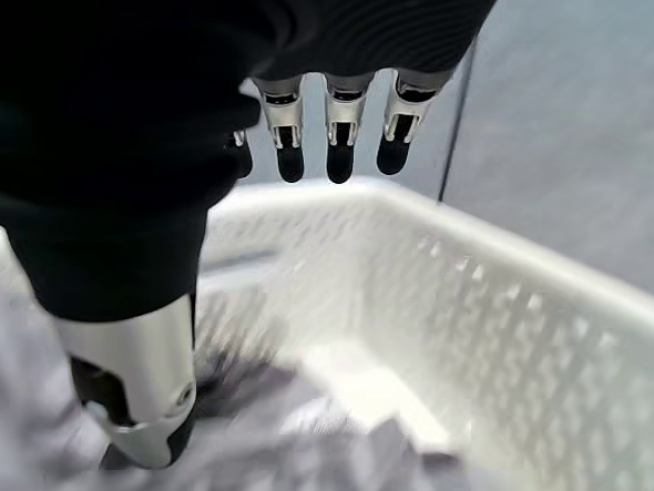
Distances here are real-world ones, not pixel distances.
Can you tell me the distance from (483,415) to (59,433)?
21.9 centimetres

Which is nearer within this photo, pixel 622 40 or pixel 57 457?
pixel 57 457

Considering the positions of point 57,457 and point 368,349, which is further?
point 368,349

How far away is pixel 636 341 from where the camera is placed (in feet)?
0.489

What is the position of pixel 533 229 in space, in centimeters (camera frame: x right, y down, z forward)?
(20.5, -1.5, 35.8)

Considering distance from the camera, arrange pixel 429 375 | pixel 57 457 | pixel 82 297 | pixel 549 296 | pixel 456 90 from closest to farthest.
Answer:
1. pixel 82 297
2. pixel 57 457
3. pixel 549 296
4. pixel 429 375
5. pixel 456 90

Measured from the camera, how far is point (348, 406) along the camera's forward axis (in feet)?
0.812

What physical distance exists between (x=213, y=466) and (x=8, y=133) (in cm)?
15.7

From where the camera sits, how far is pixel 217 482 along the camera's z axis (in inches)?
5.60

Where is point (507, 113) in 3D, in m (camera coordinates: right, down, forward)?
(0.180, -0.132, 0.364)

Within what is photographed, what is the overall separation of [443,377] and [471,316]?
5.2 cm

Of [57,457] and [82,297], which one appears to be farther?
[57,457]

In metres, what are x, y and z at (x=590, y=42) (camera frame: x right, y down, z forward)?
(0.219, -0.169, 0.303)

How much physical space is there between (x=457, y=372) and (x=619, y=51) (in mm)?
286

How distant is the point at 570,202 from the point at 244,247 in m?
0.299

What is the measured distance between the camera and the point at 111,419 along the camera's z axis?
0.069 meters

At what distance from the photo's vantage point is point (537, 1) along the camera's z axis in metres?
0.329

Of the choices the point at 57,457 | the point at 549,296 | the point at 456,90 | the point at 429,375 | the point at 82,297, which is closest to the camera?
the point at 82,297

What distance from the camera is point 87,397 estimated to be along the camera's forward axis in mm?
67

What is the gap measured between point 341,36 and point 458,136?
383 mm

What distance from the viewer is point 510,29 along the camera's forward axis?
1.151 ft

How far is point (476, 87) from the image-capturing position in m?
0.385

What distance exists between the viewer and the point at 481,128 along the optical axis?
0.386m
